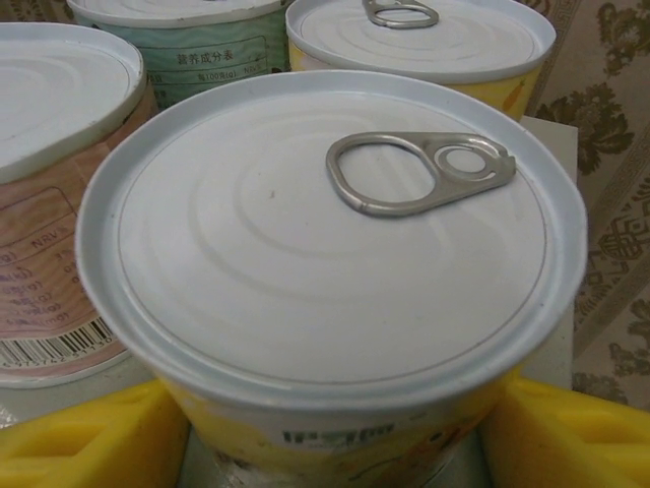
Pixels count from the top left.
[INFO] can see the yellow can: true
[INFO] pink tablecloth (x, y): can't see any pink tablecloth
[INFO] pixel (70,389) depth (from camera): 4.0 inches
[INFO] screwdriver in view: false
